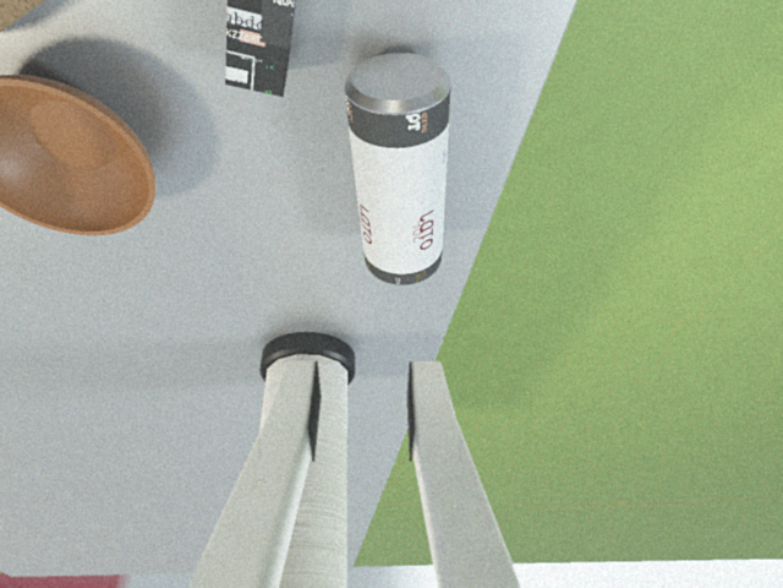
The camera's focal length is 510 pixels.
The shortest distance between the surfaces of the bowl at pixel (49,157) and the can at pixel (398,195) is 111 mm.
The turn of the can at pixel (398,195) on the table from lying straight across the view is 88 deg.
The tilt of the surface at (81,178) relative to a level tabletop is 35 deg.
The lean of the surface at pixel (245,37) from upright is 90 deg.
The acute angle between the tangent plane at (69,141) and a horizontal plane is 0 deg.
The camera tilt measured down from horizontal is 39 deg.
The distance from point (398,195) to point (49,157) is 212 mm.
